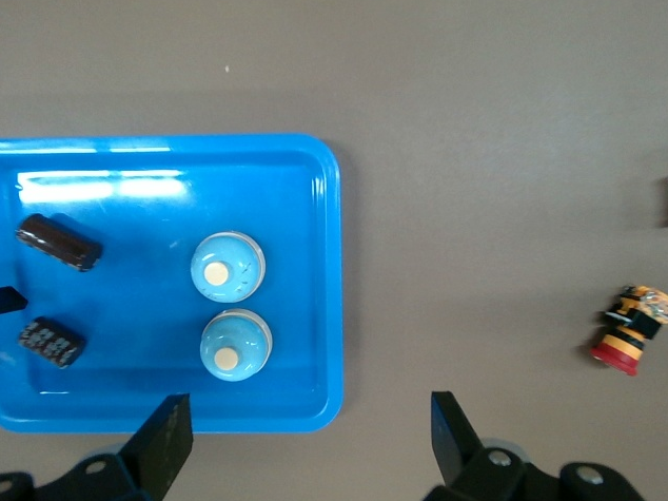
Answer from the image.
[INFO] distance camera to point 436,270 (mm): 379
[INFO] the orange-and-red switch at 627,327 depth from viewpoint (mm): 353
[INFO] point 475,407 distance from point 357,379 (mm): 119
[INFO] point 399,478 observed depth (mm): 408
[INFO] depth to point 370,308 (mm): 385
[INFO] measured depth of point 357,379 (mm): 394
